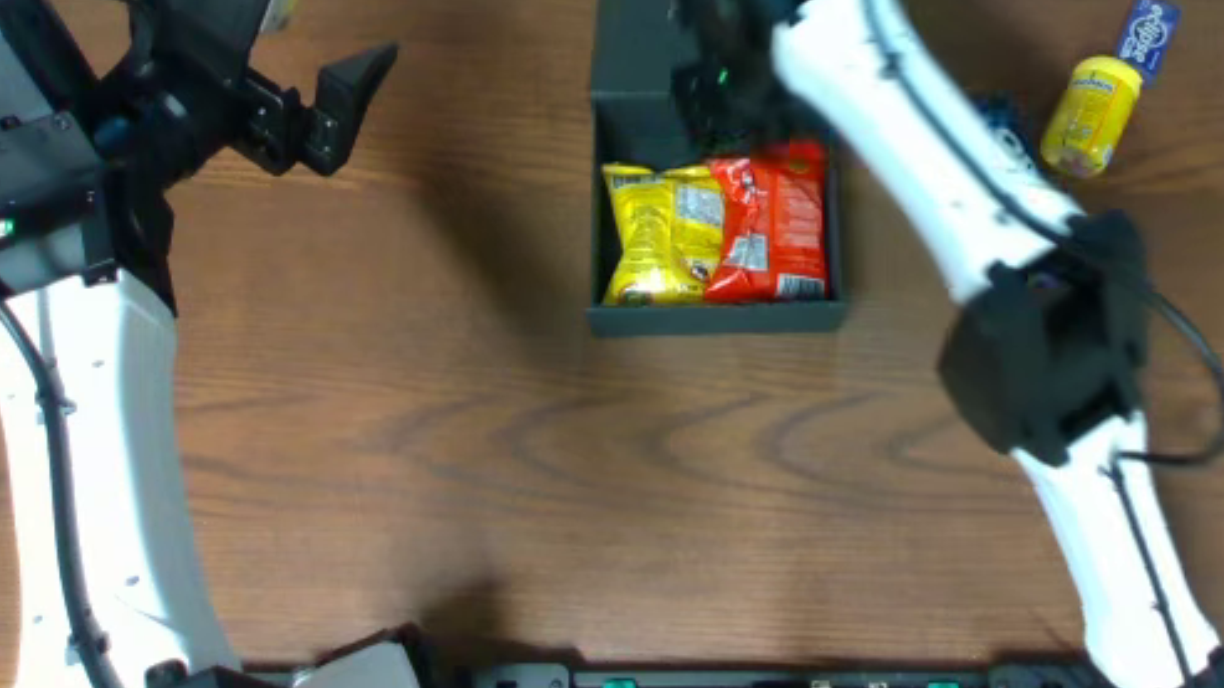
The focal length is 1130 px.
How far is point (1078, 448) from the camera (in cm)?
59.1
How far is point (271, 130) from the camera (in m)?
0.612
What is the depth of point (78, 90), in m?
0.527
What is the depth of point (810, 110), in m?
0.774
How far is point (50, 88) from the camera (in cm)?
51.4
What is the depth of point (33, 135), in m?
0.505
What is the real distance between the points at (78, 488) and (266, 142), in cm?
24.9
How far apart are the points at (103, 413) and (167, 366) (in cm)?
5.6
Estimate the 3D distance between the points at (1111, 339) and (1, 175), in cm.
53.0
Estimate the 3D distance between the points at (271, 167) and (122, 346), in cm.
19.8
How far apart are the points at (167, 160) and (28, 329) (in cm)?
13.9
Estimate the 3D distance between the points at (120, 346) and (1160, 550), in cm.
53.0
